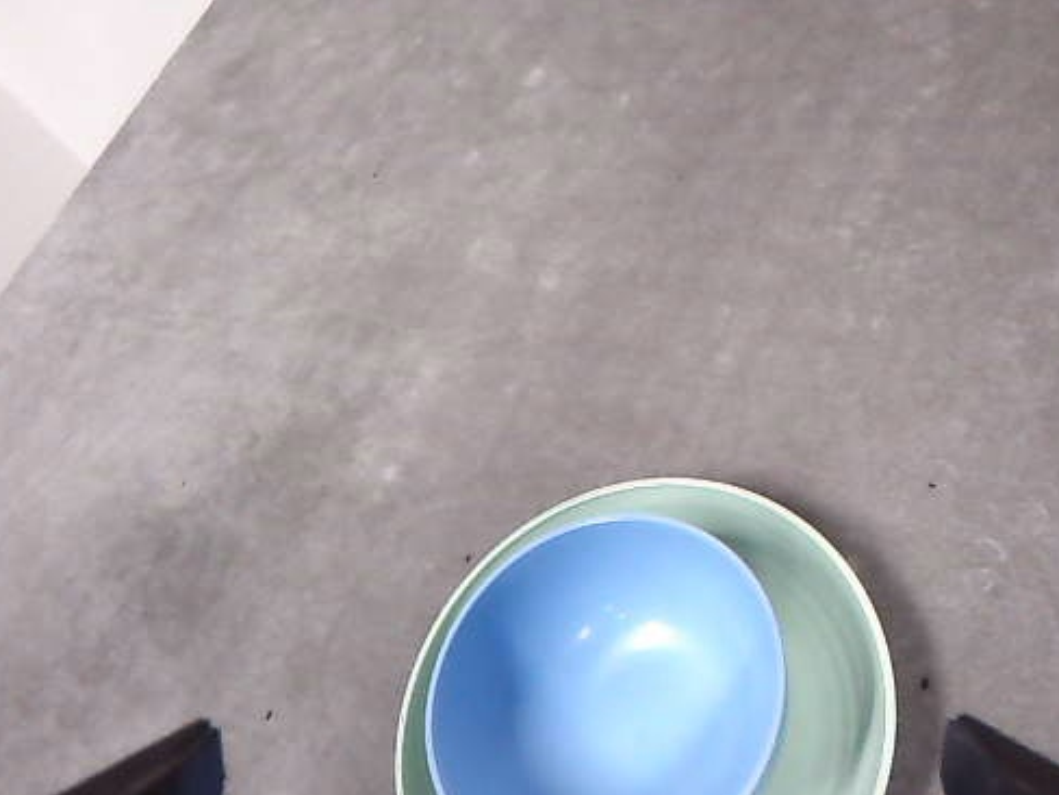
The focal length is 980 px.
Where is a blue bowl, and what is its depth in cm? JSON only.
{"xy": [610, 678], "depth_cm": 40.3}
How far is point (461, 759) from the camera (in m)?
0.370
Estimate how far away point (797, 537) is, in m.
0.378
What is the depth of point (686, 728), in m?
0.380
